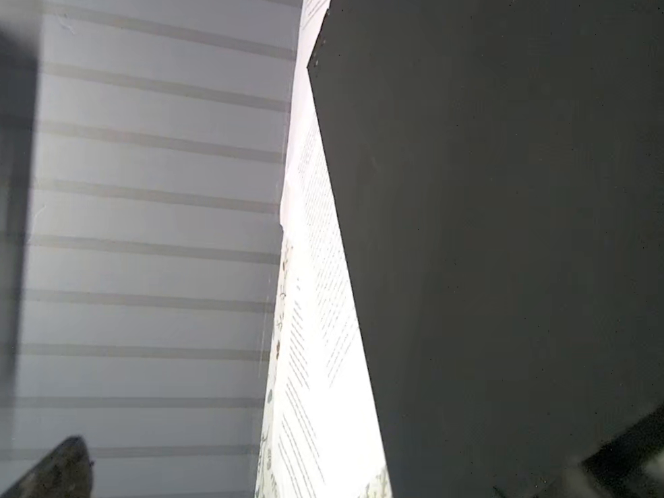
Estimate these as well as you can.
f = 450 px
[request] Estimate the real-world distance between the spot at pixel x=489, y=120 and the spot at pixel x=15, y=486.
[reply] ~12.8 cm
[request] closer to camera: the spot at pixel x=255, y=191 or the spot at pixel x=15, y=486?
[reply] Should be the spot at pixel x=15, y=486.
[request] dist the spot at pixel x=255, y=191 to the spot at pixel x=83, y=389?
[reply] Approximately 28.4 cm.
